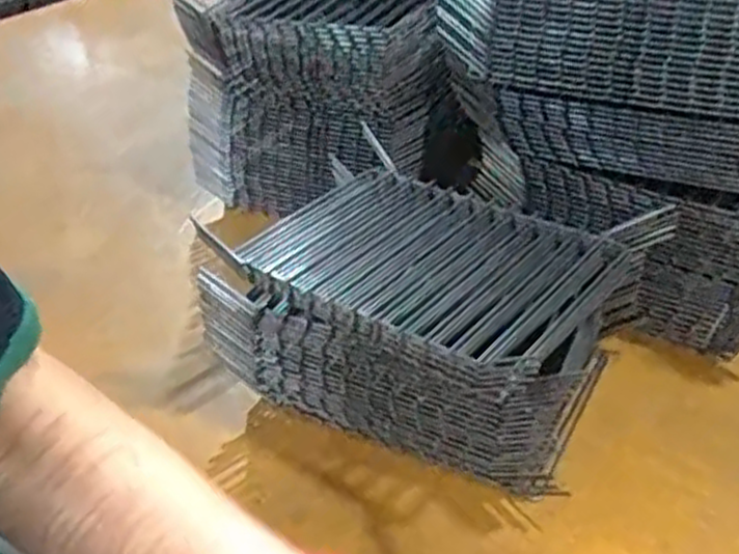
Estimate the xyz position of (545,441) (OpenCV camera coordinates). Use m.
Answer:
(0.118, 0.110, 0.552)

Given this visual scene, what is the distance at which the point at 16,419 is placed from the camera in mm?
323

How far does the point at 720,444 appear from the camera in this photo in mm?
652

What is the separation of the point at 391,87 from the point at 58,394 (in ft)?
1.942

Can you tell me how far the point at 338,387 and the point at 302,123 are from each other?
1.260 ft

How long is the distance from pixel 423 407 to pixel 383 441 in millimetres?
65

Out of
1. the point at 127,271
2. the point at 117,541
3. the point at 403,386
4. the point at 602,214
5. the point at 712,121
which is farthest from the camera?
the point at 127,271

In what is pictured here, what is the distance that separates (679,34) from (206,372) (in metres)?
0.488

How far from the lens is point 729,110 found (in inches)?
25.32

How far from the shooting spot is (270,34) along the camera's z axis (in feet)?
2.915

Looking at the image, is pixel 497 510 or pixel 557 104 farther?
pixel 557 104

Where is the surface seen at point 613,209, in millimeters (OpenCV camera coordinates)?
(215, -60, 726)

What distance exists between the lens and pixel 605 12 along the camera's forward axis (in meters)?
0.657

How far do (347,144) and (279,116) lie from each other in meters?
0.092

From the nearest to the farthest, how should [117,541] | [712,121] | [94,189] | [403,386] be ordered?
[117,541], [403,386], [712,121], [94,189]

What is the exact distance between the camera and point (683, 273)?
0.716 m

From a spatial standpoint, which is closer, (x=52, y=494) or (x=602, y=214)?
(x=52, y=494)

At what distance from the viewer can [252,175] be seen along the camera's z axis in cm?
96.3

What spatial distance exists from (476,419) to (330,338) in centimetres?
12.1

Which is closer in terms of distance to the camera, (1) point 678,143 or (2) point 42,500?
(2) point 42,500

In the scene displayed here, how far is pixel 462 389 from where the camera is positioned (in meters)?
0.552

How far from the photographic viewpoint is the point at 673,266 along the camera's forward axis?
720mm

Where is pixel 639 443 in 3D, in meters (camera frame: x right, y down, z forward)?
(0.212, 0.131, 0.648)
